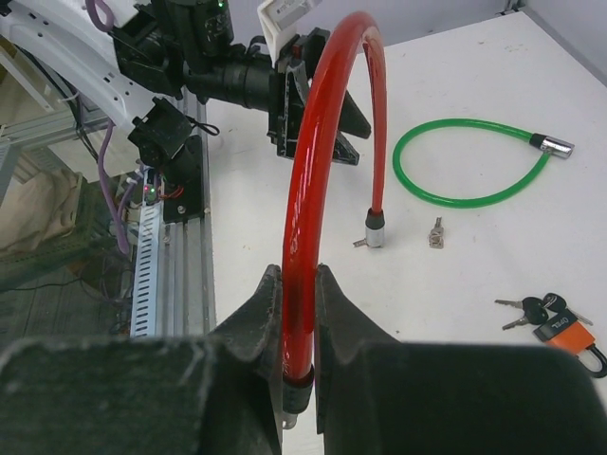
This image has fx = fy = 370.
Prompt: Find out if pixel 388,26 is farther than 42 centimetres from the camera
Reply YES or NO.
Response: YES

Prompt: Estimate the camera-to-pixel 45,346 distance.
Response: 3 centimetres

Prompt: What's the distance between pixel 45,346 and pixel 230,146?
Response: 69 centimetres

